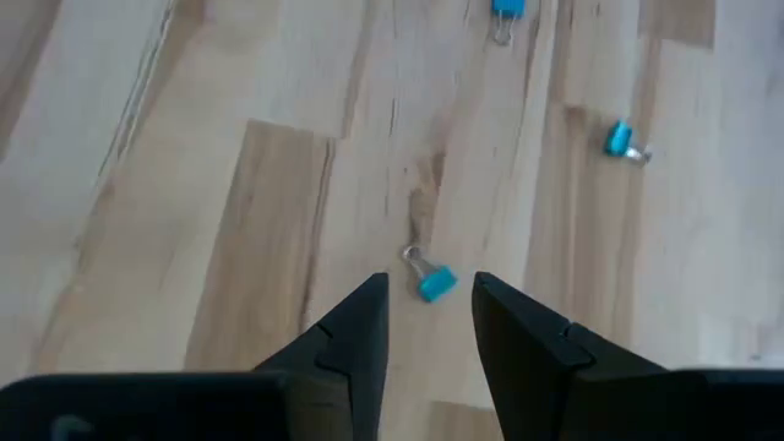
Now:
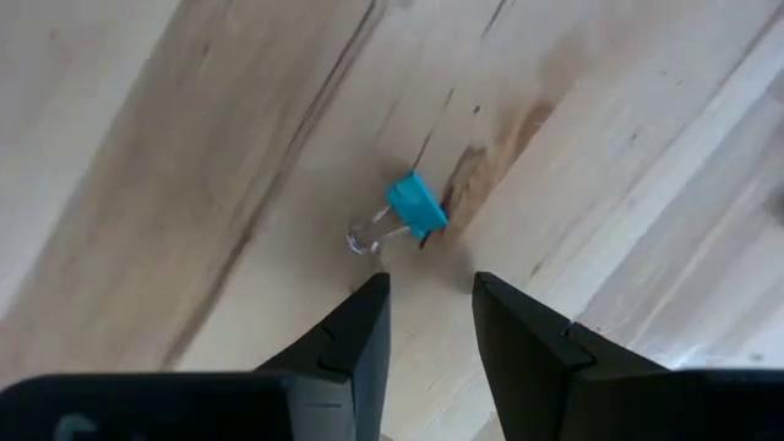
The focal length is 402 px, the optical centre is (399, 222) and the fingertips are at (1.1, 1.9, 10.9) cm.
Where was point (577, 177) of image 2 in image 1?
[478, 181]
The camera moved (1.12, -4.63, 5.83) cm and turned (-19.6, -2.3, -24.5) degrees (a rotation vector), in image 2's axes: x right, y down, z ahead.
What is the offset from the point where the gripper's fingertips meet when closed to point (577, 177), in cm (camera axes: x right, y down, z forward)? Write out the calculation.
Match in image 1: (478, 181)
Lens distortion: small
Corrected for the turn = (478, 181) rotated by (19.6, 2.3, 24.5) degrees = (544, 80)
Disparity in y = 80 - 177 = -97 px
Pixels from centre = 80 - 222 = -142 px
Depth = (focal length * move down - pixels from centre * move ahead) / disparity = (402 * (-4.63) - (-142) * 5.83) / (-97) = (-1861.26 - (-827.86)) / (-97) = -1033.4 / (-97) = 10.7 cm
Right of the camera = (x - centre x) * depth / focal length = (577 - 399) * 10.7 / 402 = 4.7 cm
Down from the camera = (y - centre y) * depth / focal length = (177 - 222) * 10.7 / 402 = -1.2 cm
Offset = (right, down, depth) - fingertips = (4.7, -1.2, 10.7) - (1.1, 1.9, 10.9) = (3.6, -3.1, -0.2) cm
Would closing now pinch that exact spot? no
